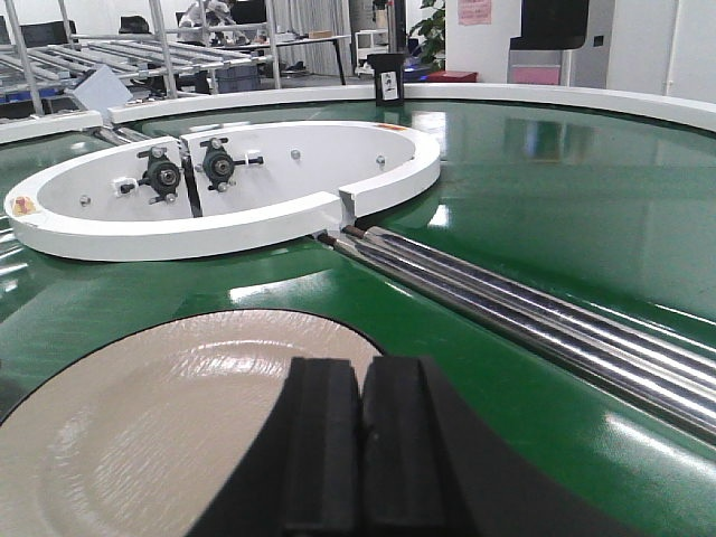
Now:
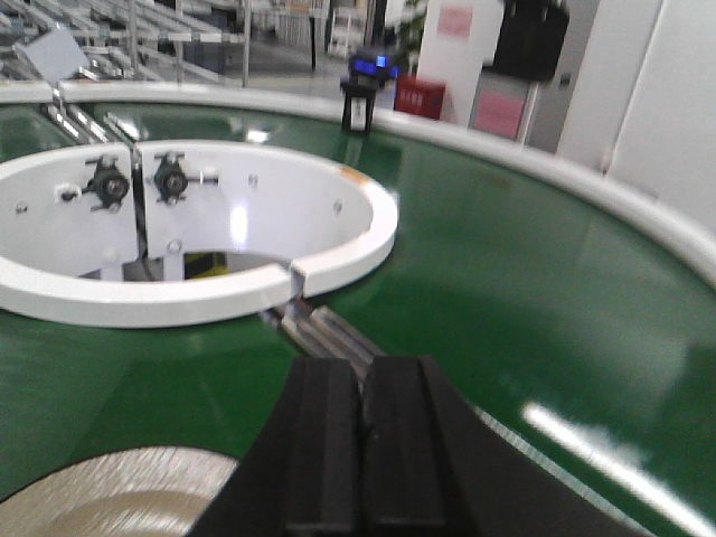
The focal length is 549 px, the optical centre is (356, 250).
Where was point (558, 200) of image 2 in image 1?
[609, 120]
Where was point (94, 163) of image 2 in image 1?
[146, 155]
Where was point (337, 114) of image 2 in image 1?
[369, 92]
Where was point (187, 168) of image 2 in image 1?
[232, 151]
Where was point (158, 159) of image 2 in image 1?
[204, 146]
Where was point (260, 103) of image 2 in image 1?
[294, 97]
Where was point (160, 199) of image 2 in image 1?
[211, 186]
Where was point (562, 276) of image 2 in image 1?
[623, 172]
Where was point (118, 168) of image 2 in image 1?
[168, 158]
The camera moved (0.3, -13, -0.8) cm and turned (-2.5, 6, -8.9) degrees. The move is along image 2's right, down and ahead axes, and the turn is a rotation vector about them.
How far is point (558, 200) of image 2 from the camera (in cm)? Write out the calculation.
In image 1: (609, 120)
Lens distortion: small
Without the rotation = (609, 120) rotated by (2.5, -6, 8.9) degrees = (562, 136)
Shift in y = 136 - 200 = -64 px
Pixels from centre = 136 - 250 = -114 px
Depth = (focal length · move down - pixels from centre · move ahead) / shift = (549 · (-13) - (-114) · (-0.8)) / (-64) = (-7137 - 91.2) / (-64) = -7228.2 / (-64) = 112.9 cm
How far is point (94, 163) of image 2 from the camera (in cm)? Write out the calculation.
In image 1: (146, 155)
Lens distortion: small
Without the rotation = (146, 155) rotated by (2.5, -6, 8.9) degrees = (95, 87)
Shift in y = 87 - 163 = -76 px
Pixels from centre = 87 - 250 = -163 px
Depth = (focal length · move down - pixels from centre · move ahead) / shift = (549 · (-13) - (-163) · (-0.8)) / (-76) = (-7137 - 130.4) / (-76) = -7267.4 / (-76) = 95.6 cm
